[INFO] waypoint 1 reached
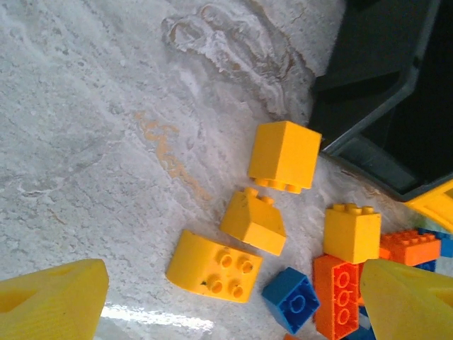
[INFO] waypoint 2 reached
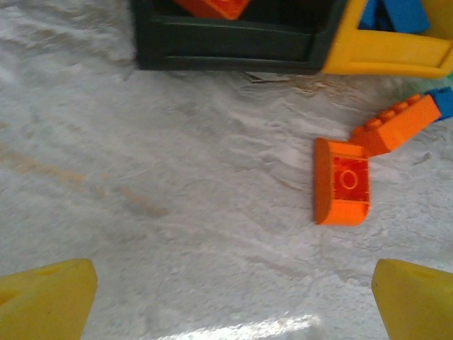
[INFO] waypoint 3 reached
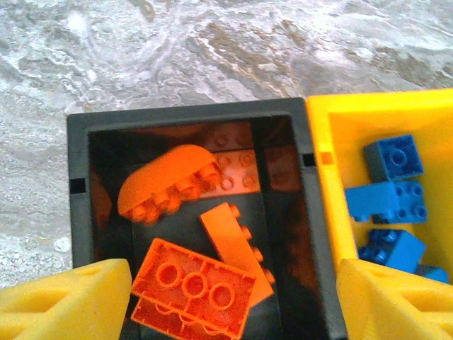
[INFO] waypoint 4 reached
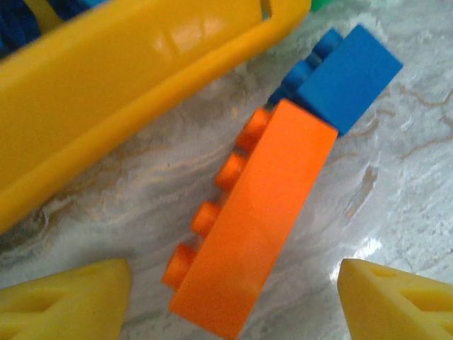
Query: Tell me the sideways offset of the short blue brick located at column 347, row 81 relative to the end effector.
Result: 1.3 inches right, approximately.
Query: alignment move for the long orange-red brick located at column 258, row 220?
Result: Shift it 0.2 inches right and 1.1 inches up.
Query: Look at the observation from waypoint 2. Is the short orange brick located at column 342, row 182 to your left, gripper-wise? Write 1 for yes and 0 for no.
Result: 0
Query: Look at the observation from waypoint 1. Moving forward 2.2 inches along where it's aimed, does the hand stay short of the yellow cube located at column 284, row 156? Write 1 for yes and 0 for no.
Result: 1
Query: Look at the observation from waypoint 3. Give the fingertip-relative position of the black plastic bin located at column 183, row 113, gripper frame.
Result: I'd say 1.0 inches left, 1.5 inches up and 2.7 inches forward.
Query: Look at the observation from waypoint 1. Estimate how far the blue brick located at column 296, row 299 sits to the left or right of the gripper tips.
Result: 1.9 inches right, approximately.
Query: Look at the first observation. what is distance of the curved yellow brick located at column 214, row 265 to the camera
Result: The depth is 6.6 inches.
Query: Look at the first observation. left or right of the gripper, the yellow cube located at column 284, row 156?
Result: Right, that's it.
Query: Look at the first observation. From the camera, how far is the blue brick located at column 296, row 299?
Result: Looks like 8.1 inches.
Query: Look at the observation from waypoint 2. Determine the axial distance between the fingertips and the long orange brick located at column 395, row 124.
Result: Around 4.9 inches forward.
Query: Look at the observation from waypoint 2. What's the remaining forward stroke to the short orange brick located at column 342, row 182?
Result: The short orange brick located at column 342, row 182: 3.9 inches.
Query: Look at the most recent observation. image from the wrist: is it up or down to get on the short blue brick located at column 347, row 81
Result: Direction: up.
